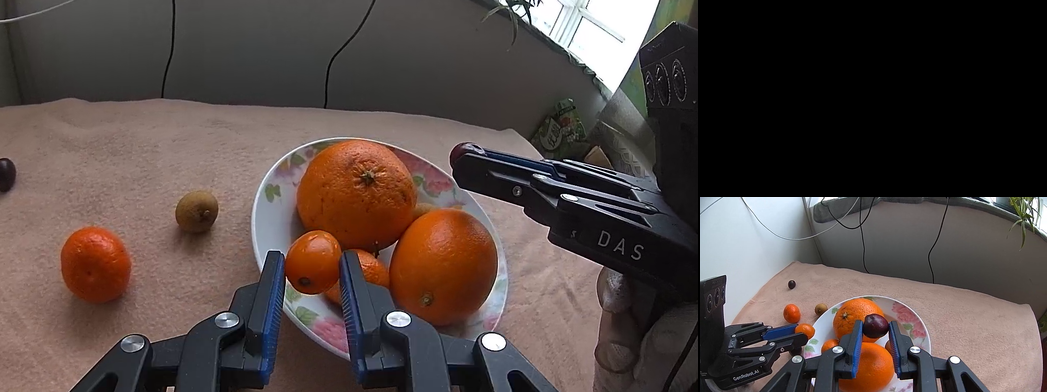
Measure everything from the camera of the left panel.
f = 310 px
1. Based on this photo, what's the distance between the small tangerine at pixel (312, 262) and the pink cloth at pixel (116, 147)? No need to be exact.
19 cm
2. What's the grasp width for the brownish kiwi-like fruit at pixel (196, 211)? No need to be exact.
3 cm
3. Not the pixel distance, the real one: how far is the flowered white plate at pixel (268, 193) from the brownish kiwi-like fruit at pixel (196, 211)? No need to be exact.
4 cm
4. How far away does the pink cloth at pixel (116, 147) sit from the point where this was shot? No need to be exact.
21 cm
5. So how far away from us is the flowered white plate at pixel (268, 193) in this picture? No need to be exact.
19 cm
